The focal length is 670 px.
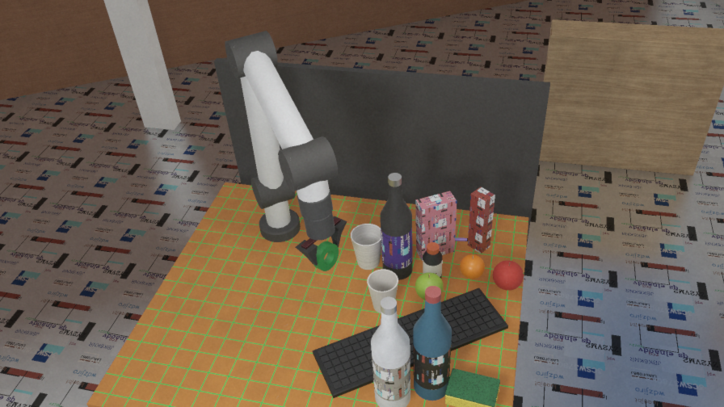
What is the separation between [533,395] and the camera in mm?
2441

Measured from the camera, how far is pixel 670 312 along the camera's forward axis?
2694 mm

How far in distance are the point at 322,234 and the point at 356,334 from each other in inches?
11.73

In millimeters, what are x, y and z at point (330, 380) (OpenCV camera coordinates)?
(-69, 384, 1446)

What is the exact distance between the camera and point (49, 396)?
2553mm

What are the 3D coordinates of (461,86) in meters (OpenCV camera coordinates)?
(0.261, -0.305, 1.743)

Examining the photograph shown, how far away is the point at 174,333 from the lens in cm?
158.6

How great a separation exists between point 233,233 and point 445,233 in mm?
586

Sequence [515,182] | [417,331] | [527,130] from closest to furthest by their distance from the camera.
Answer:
[417,331] → [527,130] → [515,182]

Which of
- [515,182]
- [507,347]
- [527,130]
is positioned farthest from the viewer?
[515,182]

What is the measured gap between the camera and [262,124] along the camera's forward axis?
1.564 meters

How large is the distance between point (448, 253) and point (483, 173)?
11.85 inches

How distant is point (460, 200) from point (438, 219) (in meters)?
0.367

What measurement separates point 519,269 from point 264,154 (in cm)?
67.6

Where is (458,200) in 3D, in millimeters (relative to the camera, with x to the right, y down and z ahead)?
(289, -8, 1996)

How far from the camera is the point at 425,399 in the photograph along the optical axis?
4.635 feet

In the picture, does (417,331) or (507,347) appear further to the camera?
(507,347)

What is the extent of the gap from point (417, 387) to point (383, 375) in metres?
0.124

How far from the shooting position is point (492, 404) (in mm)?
1352

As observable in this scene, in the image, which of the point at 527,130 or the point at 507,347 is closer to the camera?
the point at 507,347

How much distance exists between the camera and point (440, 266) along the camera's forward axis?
5.360ft

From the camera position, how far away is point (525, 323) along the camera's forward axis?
269.1 centimetres
